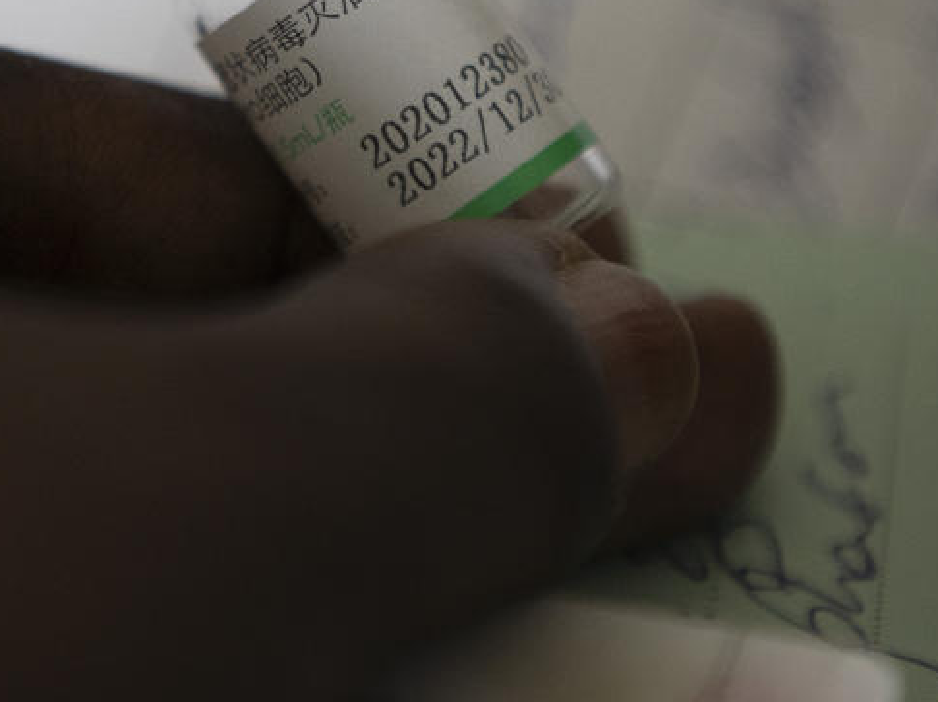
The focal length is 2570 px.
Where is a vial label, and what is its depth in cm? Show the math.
Pixel: (397, 84)
Edges: (254, 2), (548, 176)
Apparent span = √((548 - 254)² + (176 - 2)²) = 342 px
Real span ≈ 1.9 cm
Depth = focal length × real span / apparent span = 2570 × 1.9 / 342 = 14.3 cm
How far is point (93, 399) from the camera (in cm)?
10.6
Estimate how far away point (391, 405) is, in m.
0.11
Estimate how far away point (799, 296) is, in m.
0.19
